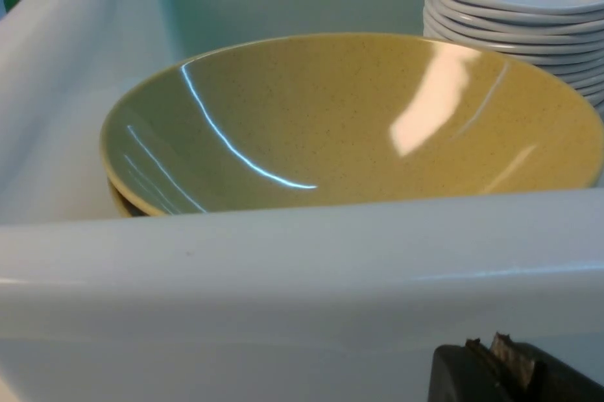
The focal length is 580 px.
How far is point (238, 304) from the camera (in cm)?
11.7
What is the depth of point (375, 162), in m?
0.340
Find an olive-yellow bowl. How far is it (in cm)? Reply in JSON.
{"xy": [322, 118], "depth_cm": 35.0}
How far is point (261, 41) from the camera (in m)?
0.343
